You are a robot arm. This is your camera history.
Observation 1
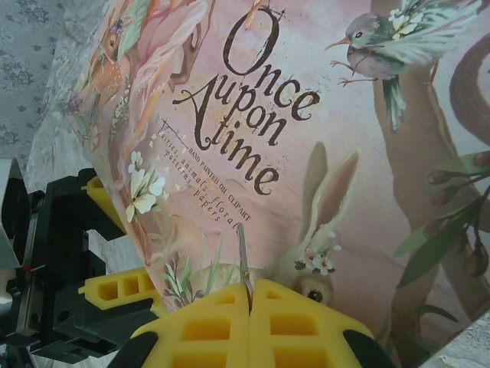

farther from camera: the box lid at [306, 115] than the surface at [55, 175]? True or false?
False
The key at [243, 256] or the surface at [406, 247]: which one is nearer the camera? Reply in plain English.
Between the key at [243, 256] and the surface at [406, 247], the one that comes first in depth is the surface at [406, 247].
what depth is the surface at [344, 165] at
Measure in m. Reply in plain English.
From the viewpoint of this photo, the surface at [344, 165] is 0.086 metres away.
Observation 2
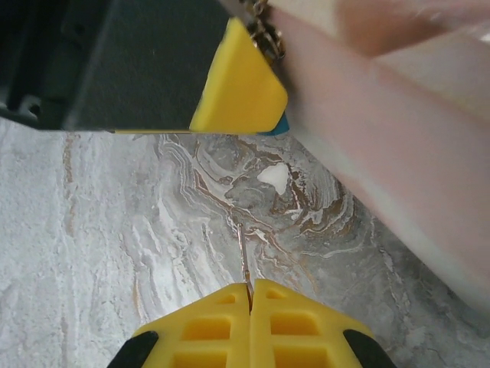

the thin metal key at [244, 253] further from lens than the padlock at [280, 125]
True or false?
True
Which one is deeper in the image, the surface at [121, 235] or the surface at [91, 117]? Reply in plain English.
Out of the surface at [91, 117] and the surface at [121, 235], the one further from the camera is the surface at [121, 235].
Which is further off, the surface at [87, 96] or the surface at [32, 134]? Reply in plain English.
Of the surface at [87, 96] and the surface at [32, 134], the one sitting further away is the surface at [32, 134].
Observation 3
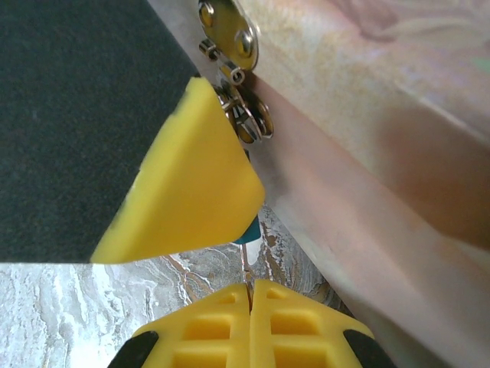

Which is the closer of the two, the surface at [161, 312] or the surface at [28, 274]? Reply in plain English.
Comparing how far the surface at [161, 312] and the surface at [28, 274] are from the camera, the nearer is the surface at [161, 312].
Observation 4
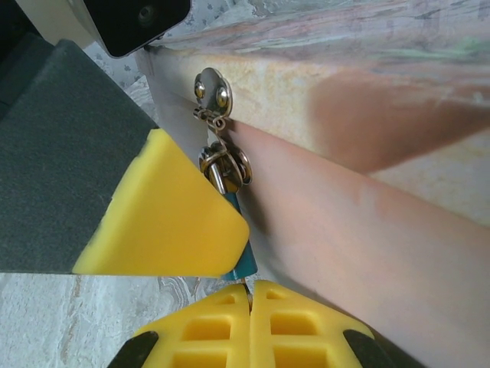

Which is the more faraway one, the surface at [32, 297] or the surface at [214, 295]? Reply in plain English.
Of the surface at [32, 297] and the surface at [214, 295], the one farther from the camera is the surface at [32, 297].
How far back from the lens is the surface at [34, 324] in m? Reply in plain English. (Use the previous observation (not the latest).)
Judging by eye, the surface at [34, 324] is 0.145 metres from the camera.
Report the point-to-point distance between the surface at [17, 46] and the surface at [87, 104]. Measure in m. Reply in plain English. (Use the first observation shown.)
The estimated distance from the surface at [87, 104] to the surface at [17, 46] is 0.473 metres.
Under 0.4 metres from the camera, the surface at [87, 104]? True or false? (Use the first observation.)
True
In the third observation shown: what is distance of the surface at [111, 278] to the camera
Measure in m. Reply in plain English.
From the lens, the surface at [111, 278] is about 0.148 metres away.
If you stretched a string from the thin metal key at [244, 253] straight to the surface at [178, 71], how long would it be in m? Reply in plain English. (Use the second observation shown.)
In the real scene, the thin metal key at [244, 253] and the surface at [178, 71] are separated by 0.112 metres, point to point.
